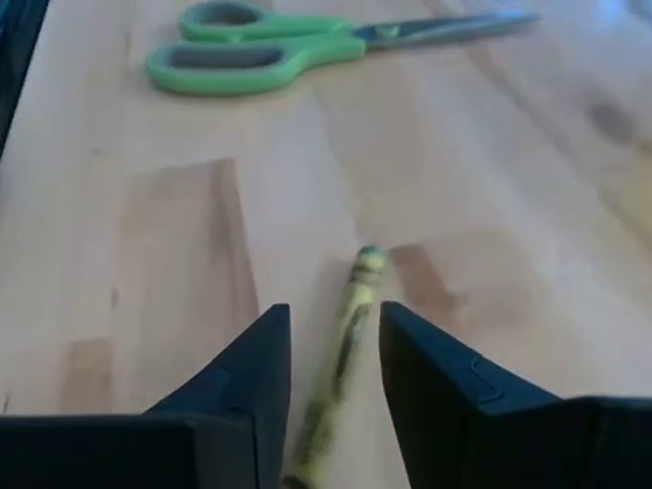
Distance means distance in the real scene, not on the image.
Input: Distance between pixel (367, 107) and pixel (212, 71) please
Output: approximately 7.4 cm
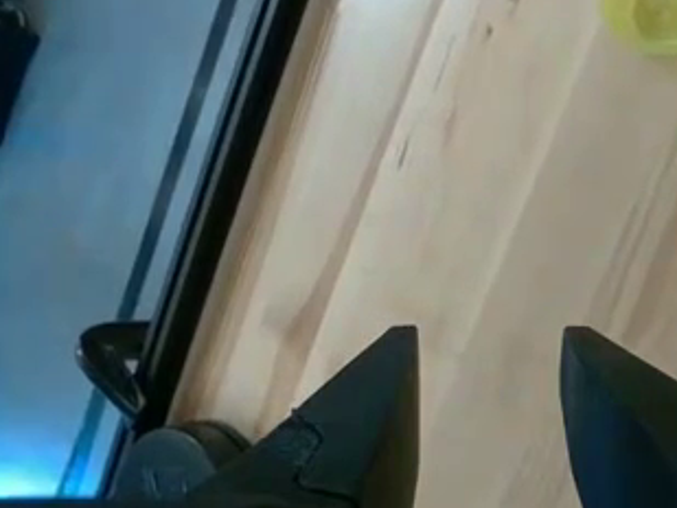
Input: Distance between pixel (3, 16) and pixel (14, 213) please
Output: approximately 65.3 cm
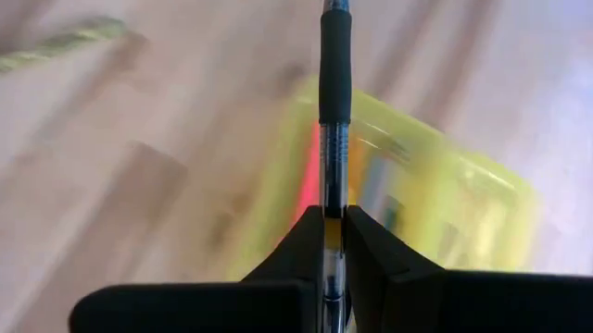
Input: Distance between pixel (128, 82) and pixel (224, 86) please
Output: approximately 6.3 cm
